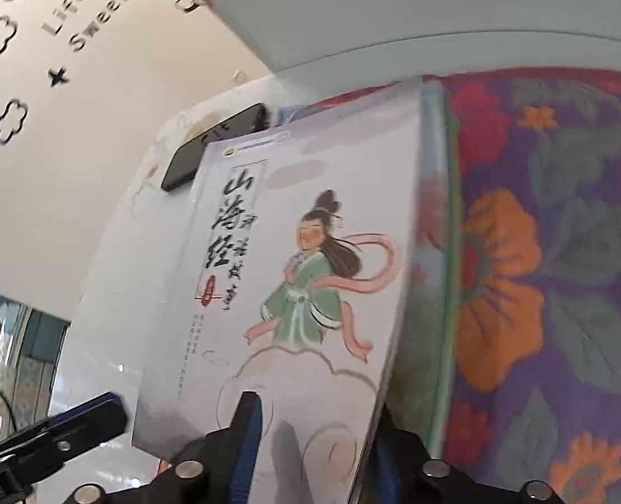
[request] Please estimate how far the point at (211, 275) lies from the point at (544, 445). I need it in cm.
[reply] 19.0 cm
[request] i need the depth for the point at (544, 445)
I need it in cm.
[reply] 10.5 cm
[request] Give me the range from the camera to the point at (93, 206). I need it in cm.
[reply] 118.5 cm
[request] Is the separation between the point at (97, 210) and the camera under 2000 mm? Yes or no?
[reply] yes
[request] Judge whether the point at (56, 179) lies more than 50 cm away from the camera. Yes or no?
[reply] yes
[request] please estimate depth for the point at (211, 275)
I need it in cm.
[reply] 19.1 cm
